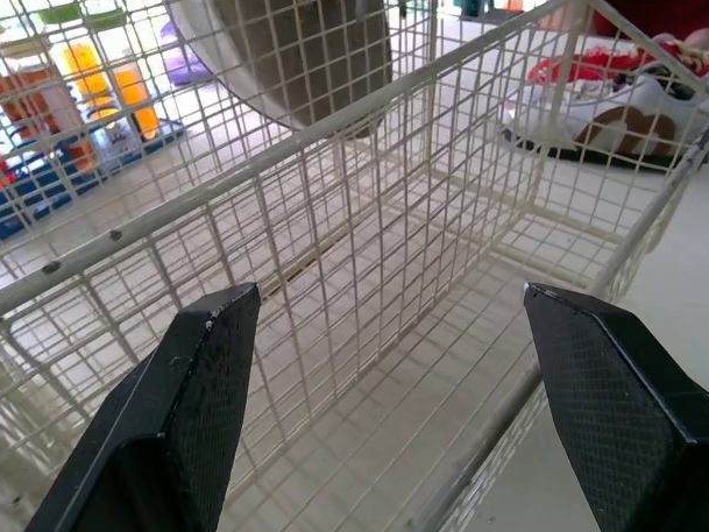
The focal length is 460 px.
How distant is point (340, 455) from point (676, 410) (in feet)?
0.533

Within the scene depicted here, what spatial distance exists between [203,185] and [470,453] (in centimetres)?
7.8

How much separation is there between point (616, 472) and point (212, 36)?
0.221 m

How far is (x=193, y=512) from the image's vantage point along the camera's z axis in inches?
2.45

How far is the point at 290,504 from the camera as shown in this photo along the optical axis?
0.611 feet

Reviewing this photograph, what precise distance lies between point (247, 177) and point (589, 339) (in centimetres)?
7.7

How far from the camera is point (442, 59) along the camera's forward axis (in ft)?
0.474

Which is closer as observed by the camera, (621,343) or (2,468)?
(621,343)

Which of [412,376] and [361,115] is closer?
[361,115]

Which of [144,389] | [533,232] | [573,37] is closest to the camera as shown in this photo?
[144,389]

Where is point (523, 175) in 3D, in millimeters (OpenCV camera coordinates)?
(128, -69, 350)

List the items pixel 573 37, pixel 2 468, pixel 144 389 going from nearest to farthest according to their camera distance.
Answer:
pixel 144 389, pixel 2 468, pixel 573 37

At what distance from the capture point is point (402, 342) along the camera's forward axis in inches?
9.52

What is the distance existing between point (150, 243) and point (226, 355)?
0.045 m

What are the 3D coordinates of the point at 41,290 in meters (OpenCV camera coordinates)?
(-0.057, 0.004, 0.082)

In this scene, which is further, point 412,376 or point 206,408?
point 412,376

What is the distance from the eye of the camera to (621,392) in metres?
0.067

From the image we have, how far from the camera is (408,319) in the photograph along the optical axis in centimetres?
25.3

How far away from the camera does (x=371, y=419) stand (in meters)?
0.212

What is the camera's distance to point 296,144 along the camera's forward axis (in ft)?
0.364

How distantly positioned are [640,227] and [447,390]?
11.8cm

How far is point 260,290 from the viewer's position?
10.4 centimetres

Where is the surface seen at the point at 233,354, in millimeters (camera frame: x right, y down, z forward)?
(-22, 16, 82)
